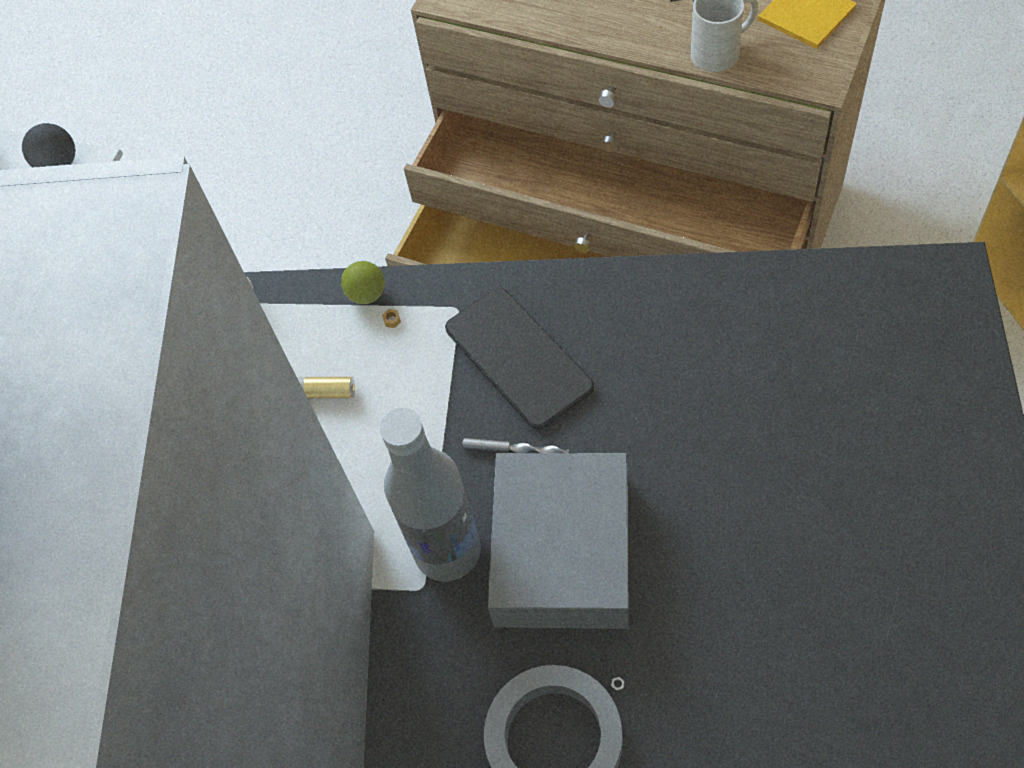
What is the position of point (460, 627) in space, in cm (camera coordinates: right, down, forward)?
(-4.4, 20.7, 99.8)

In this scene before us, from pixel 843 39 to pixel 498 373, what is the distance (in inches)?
36.24

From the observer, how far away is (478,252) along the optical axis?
2077mm

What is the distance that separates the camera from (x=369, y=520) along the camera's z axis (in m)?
1.054

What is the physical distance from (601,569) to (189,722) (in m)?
0.452

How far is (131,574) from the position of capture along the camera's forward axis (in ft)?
1.676

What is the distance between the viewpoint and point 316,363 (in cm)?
114.3

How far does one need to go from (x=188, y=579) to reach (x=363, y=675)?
414 millimetres

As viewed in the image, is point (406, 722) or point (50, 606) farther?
point (406, 722)

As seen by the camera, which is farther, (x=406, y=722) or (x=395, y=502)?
(x=406, y=722)

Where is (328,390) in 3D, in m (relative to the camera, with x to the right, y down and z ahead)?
(-0.172, 0.006, 1.105)

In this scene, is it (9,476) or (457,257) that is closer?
(9,476)

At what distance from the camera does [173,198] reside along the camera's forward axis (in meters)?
0.609

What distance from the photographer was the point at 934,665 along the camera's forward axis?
0.945 metres

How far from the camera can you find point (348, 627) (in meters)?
0.922

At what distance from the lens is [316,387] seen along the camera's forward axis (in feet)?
3.627

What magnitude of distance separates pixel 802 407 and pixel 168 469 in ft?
2.185

